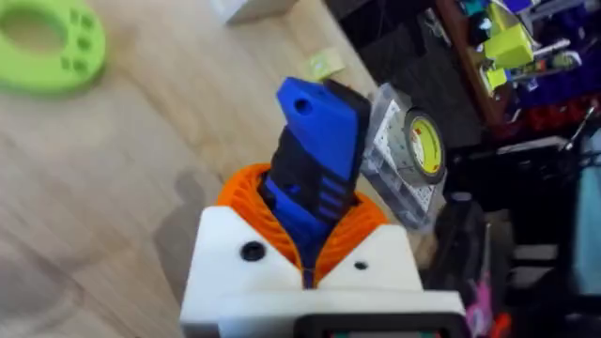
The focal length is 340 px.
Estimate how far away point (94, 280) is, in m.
0.234
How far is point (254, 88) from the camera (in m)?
0.370
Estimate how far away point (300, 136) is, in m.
0.151
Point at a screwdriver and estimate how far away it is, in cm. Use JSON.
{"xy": [315, 169], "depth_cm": 15.3}
